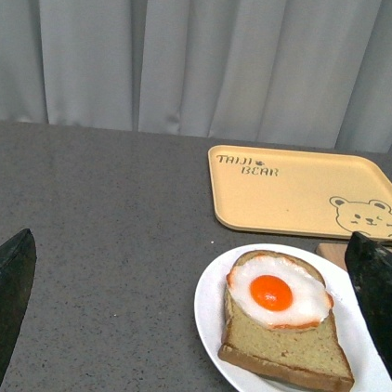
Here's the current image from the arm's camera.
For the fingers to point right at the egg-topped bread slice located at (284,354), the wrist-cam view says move down.
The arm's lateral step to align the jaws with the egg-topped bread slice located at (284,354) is 0.104 m to the right.
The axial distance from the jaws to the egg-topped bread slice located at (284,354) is 0.120 m.
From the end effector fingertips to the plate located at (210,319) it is 0.295 m.
